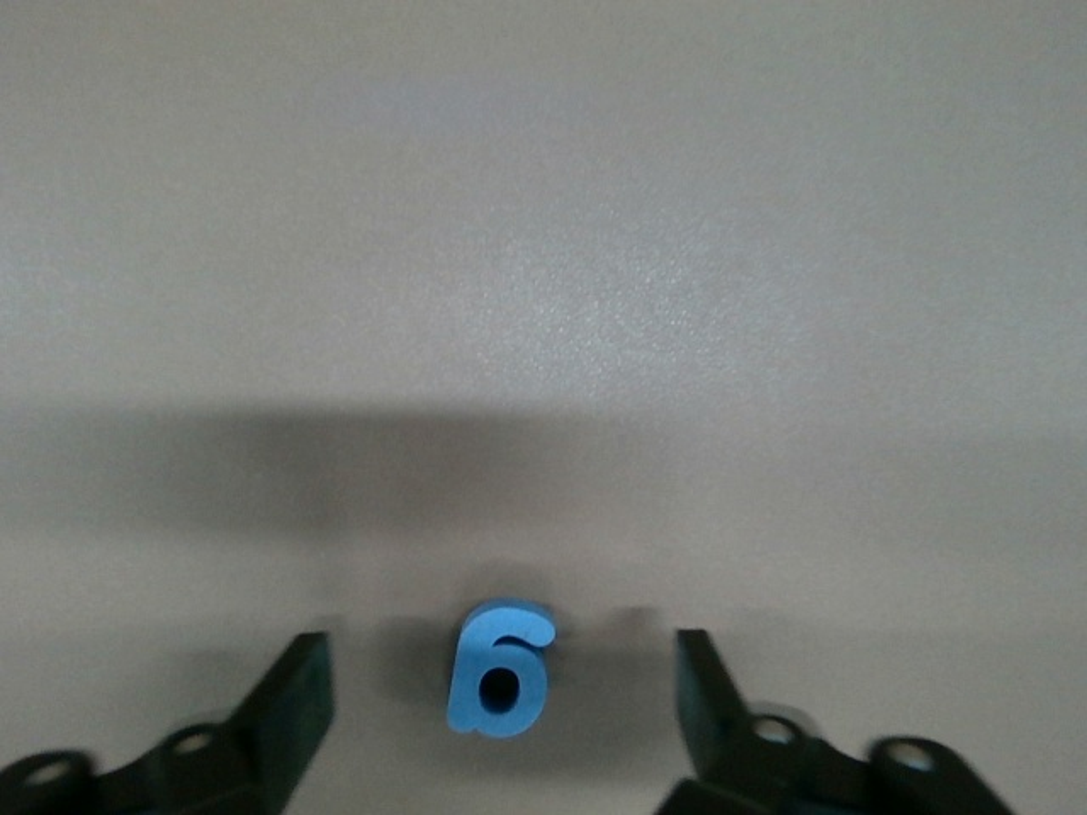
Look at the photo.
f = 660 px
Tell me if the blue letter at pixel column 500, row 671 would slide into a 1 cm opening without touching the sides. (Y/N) N
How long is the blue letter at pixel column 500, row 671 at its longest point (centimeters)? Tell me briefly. Looks like 3.3 cm.
